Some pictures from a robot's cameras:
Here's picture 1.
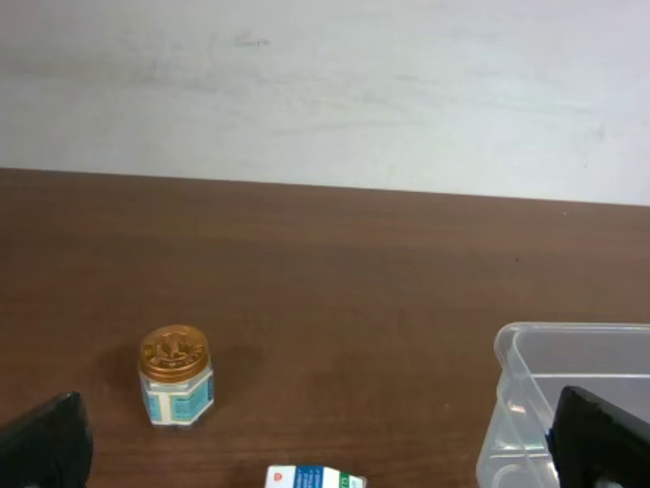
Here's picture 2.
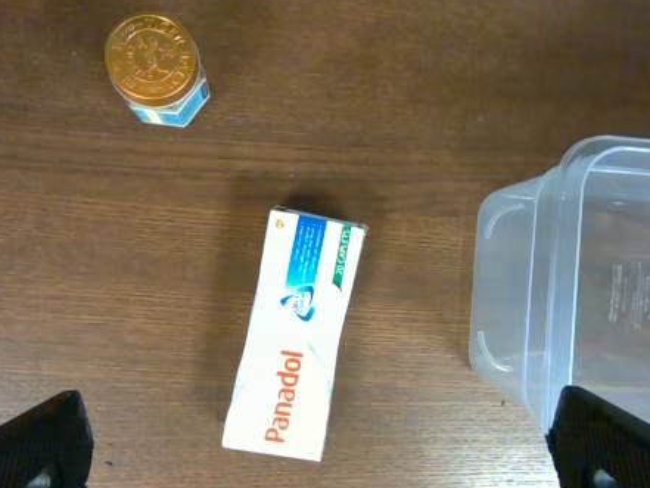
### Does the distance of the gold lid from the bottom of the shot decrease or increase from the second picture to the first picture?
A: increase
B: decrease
B

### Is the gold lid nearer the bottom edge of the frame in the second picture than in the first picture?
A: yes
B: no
B

